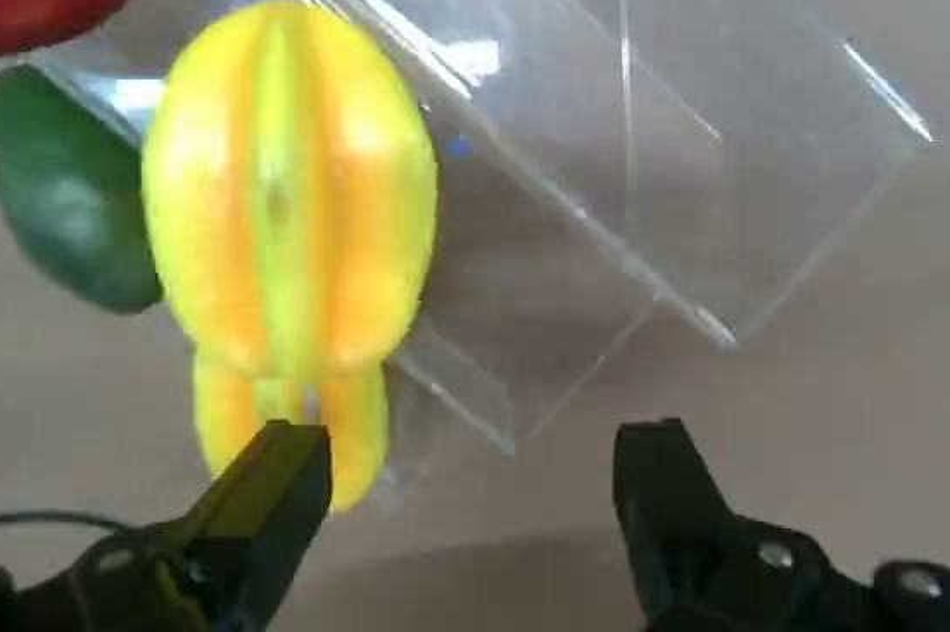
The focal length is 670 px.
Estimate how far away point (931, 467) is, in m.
0.348
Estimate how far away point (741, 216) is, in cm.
32.2
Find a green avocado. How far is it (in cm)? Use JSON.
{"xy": [68, 178], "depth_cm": 22.2}
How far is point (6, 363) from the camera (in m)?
0.316
